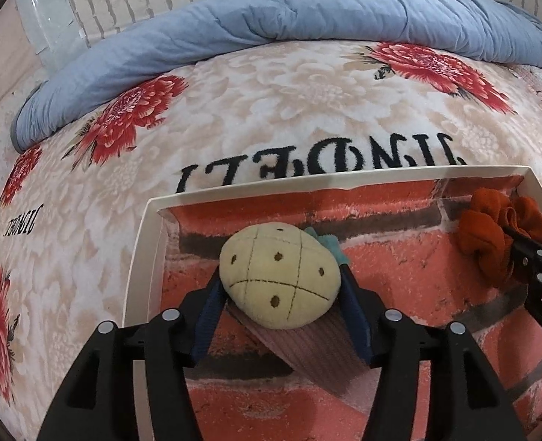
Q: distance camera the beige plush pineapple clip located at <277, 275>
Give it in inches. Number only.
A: 3.4
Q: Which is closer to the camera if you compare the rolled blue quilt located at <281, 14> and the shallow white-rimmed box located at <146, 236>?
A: shallow white-rimmed box
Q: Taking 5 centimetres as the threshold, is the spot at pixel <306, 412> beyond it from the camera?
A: yep
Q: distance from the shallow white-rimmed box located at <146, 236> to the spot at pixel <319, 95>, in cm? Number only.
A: 22.7
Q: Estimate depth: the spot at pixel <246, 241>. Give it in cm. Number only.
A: 10.1
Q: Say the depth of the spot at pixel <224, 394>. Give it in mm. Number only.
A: 103
